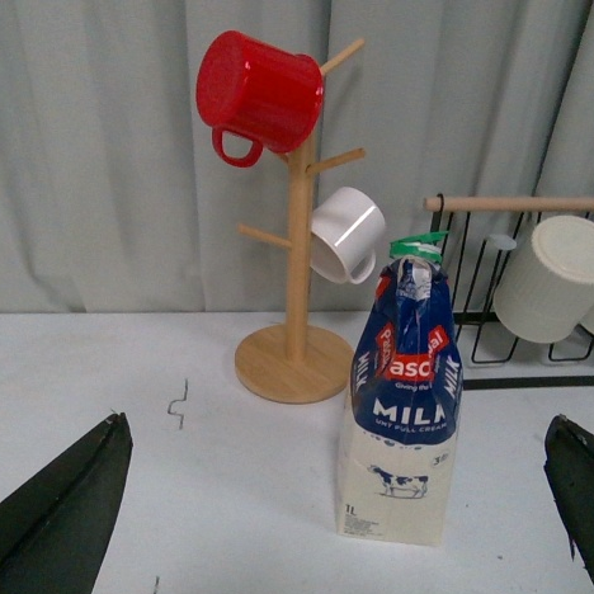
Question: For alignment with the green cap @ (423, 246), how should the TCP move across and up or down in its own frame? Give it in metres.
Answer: Move the gripper 0.073 m right and 0.044 m down.

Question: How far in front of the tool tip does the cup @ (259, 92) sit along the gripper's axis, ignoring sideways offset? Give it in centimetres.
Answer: 29.6 cm forward.

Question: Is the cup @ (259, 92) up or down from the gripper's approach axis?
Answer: To aim directly at the cup @ (259, 92), the end effector must shift, in its own frame, up.

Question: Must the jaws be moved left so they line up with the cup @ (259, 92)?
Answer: yes

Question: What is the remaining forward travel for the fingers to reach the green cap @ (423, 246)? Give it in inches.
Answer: It's 7.7 in.

